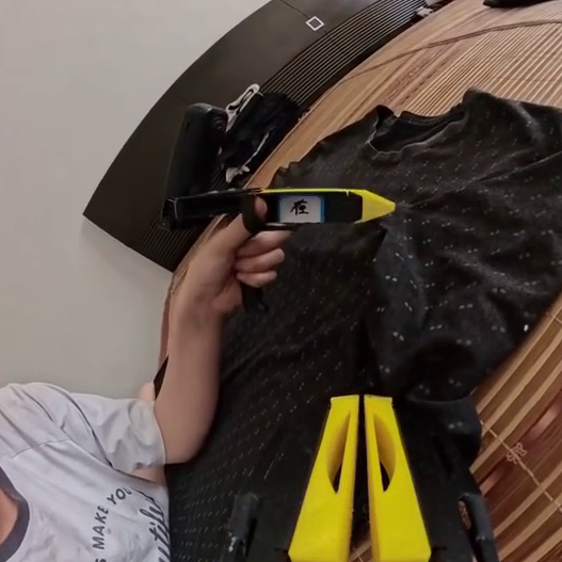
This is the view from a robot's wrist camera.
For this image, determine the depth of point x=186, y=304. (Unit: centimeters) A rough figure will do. 32 cm
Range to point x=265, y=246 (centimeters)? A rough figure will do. 28 cm
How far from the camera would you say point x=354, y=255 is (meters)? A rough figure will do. 0.32 m
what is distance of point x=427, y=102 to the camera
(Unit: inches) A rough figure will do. 16 in
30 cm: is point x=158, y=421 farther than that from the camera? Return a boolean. true
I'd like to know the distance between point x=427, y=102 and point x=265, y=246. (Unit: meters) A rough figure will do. 0.38 m
